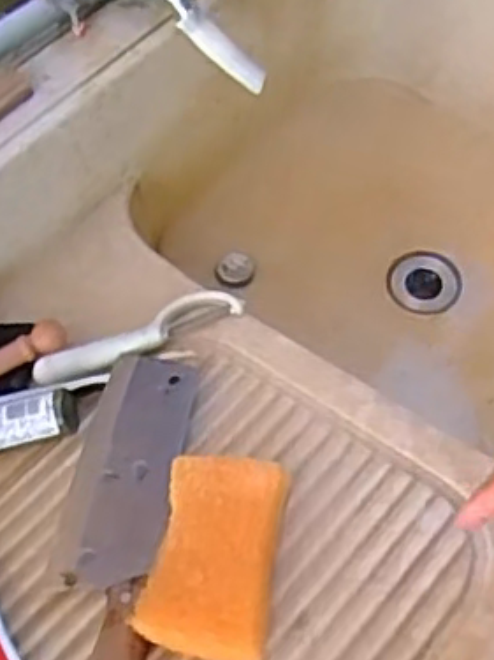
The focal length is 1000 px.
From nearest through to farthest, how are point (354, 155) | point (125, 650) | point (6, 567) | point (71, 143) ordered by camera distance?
point (125, 650), point (6, 567), point (71, 143), point (354, 155)

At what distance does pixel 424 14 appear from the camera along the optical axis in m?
0.94

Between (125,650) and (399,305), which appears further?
(399,305)

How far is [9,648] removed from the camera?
621 millimetres

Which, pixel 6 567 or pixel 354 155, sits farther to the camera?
pixel 354 155

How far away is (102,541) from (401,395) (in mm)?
315

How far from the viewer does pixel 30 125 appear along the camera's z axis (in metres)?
0.75

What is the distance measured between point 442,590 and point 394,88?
1.889 feet

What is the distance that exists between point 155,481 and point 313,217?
0.37 meters

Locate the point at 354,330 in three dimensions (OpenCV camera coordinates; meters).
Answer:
(0.096, -0.001, 0.895)

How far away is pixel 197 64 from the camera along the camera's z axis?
2.787ft

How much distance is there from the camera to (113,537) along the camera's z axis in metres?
0.65

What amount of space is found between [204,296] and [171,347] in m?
0.05

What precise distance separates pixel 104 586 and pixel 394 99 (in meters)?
0.60

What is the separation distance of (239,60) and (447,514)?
38.6 centimetres

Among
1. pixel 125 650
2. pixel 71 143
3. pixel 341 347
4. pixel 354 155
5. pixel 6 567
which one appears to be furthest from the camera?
pixel 354 155

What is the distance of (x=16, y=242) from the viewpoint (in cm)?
78.6

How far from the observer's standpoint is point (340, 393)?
696 mm

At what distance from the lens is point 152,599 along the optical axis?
0.60 metres

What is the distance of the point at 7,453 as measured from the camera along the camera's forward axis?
72.2 centimetres

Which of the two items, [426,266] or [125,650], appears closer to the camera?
[125,650]

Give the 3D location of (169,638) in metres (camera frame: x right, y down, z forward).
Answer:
(-0.044, 0.172, 0.585)

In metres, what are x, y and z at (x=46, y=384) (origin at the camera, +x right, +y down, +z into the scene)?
(-0.146, 0.039, 0.738)
